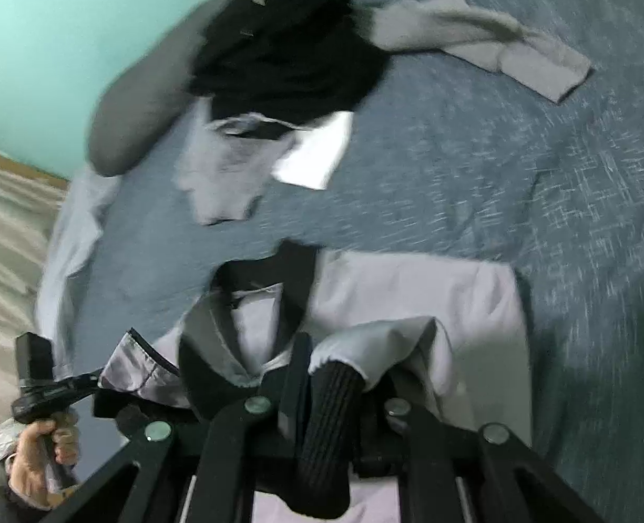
Looking at this photo, what's the depth of point (x=67, y=257)?
Close to 967 mm.
Looking at this photo, what's the depth of the black garment at pixel (x=285, y=53)?
Close to 324 mm.
Looking at this photo, what's the depth of the pillow at pixel (x=143, y=111)?
Close to 726 mm.
Looking at this photo, what's the depth of point (x=128, y=104)?
Close to 735 mm.
Looking at this photo, what's the depth of point (x=142, y=103)?
Close to 716 mm.
Looking at this photo, what's the depth of point (x=307, y=391)?
Close to 88 mm.
depth from camera for point (x=244, y=272)
Somewhere near 348 mm.
Which object lies further away from the lens, point (x=445, y=224) or point (x=219, y=139)?
It's point (x=219, y=139).
